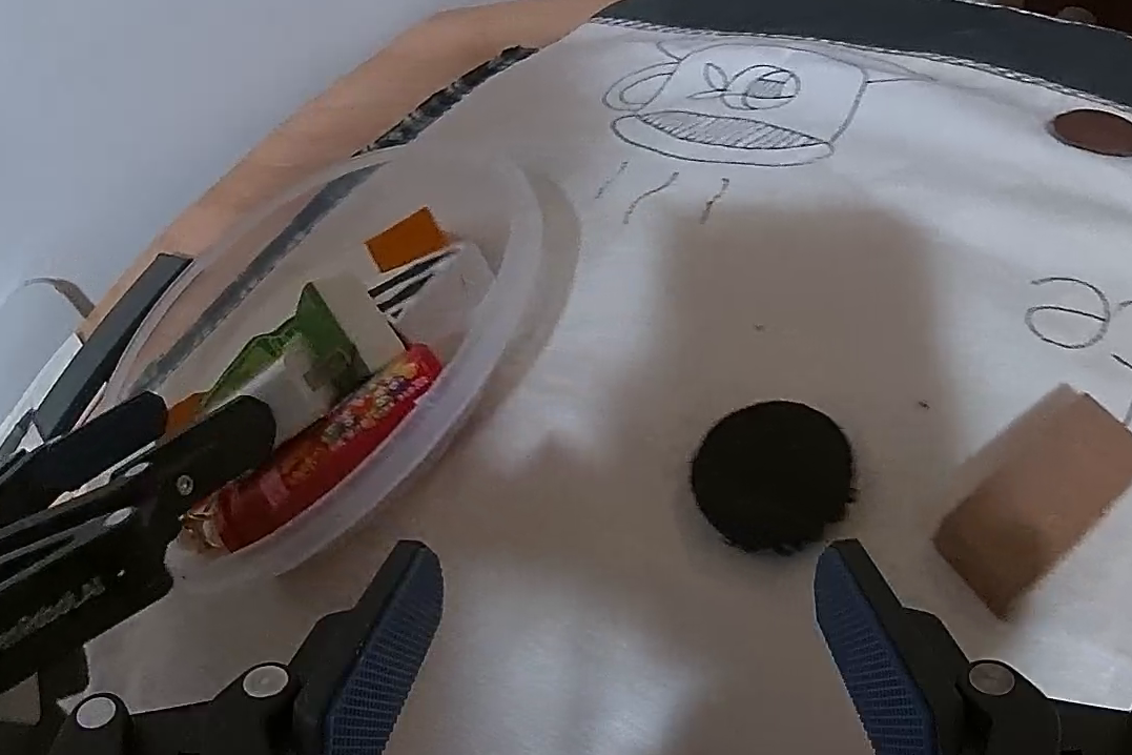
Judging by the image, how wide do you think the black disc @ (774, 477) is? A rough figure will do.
0.04 meters
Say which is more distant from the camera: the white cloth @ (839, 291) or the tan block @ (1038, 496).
the white cloth
